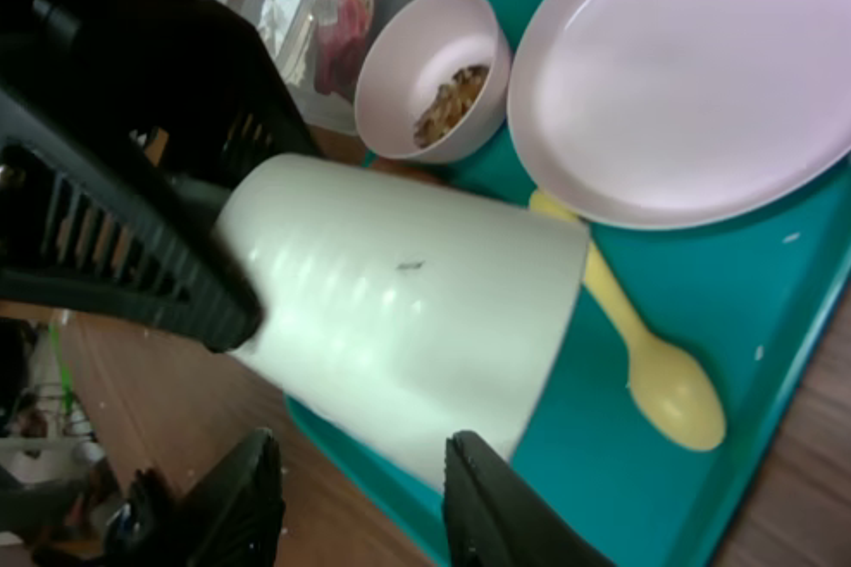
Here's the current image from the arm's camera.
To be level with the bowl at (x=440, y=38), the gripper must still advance 35.4 cm.
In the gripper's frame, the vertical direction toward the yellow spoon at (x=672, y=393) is down.
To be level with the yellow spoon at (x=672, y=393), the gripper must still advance 13.6 cm.
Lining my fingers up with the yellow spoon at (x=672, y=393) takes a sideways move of 14.3 cm right.
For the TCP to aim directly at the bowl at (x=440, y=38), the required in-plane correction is 5.4 cm right and 4.5 cm up.
